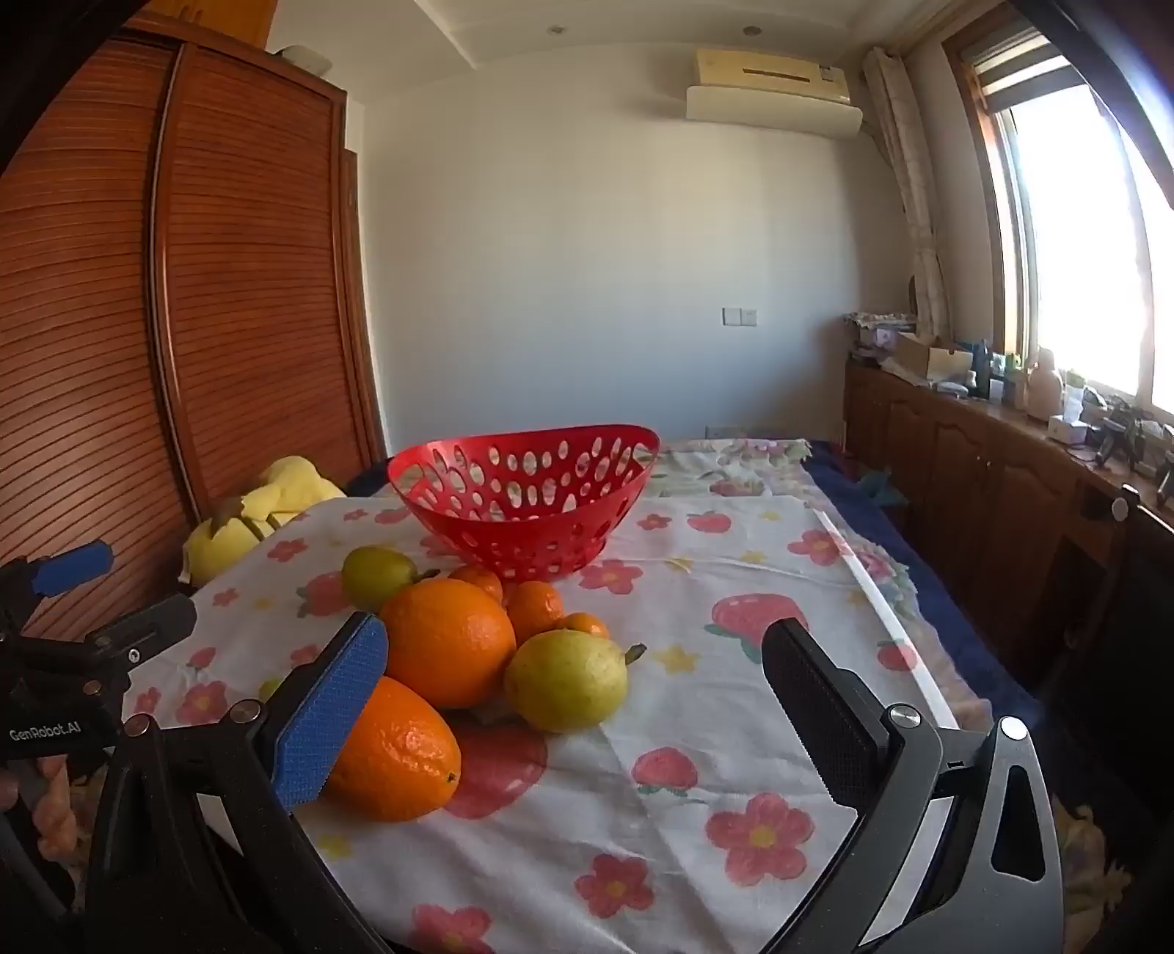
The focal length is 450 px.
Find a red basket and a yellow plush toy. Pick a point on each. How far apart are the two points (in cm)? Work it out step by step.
Red basket: at (486, 508), depth ≈ 49.2 cm
Yellow plush toy: at (291, 488), depth ≈ 75.3 cm
Offset across the image ≈ 45.0 cm
Depth offset = 75.3 - 49.2 = 26.1 cm
Total distance = √(offset across the image² + depth offset²) = √(45.0² + 26.1²) = 52.0 cm
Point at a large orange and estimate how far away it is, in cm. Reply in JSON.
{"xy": [450, 637], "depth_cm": 22.5}
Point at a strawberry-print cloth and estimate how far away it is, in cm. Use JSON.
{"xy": [674, 826], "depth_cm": 17.3}
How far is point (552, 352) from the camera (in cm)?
218.9
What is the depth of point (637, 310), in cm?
205.1
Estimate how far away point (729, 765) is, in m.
0.203
